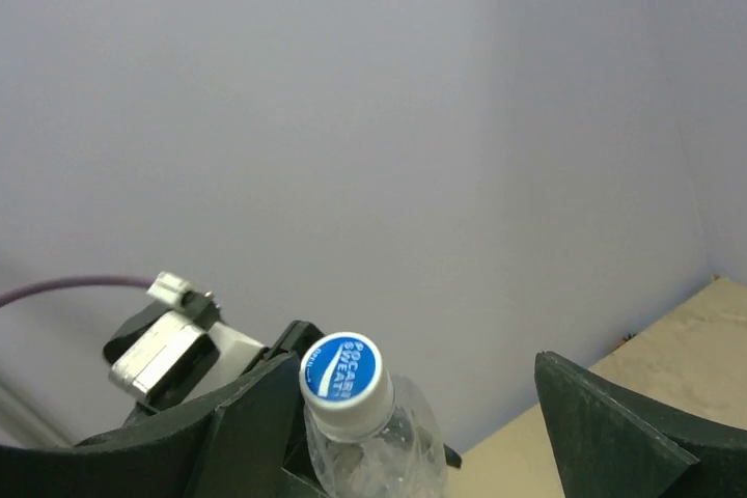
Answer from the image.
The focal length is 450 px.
### How big is the sideways gap from the hand to the white cap, and which way? Use a full sentence.
The off-center distance of the white cap from the gripper centerline is 1 inch left.

